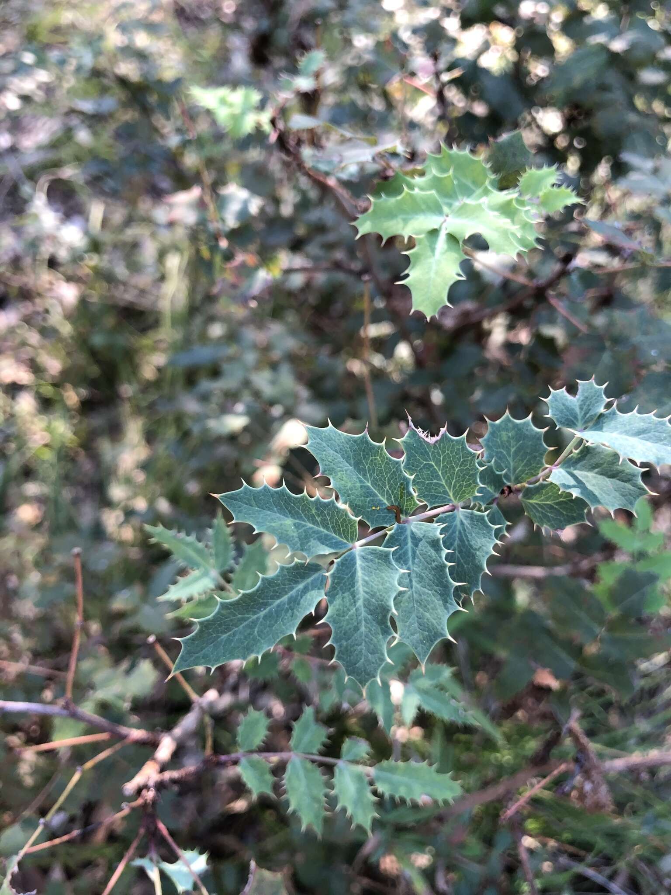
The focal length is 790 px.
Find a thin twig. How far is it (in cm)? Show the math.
Location: (76, 624)
Edges: (70, 697), (80, 547)
Apparent size = √((80 - 70)² + (697 - 547)²) = 150 px
Actual size ≈ 5.0 cm
Distance from the camera = focal length × actual size / apparent size = 790 × 5.0 / 150 = 26.3 cm
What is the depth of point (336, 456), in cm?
20.0
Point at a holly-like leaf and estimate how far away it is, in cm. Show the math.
Location: (255, 618)
Edges: (174, 667), (323, 574)
Apparent size = √((323 - 174)² + (667 - 574)²) = 176 px
Actual size ≈ 4.2 cm
Distance from the camera = focal length × actual size / apparent size = 790 × 4.2 / 176 = 18.9 cm
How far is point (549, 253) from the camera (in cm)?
33.2
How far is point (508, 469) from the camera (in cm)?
21.3
